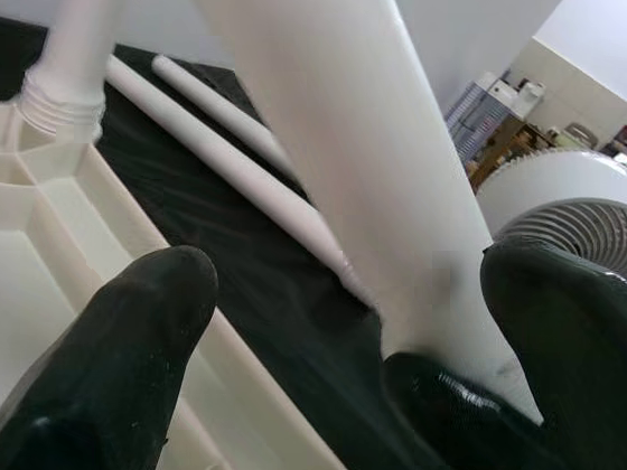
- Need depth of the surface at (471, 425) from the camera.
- Maybe 10.0 cm.
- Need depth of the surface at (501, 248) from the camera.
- Depth: 9.2 cm.
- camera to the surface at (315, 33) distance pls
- I'd estimate 9.7 cm.
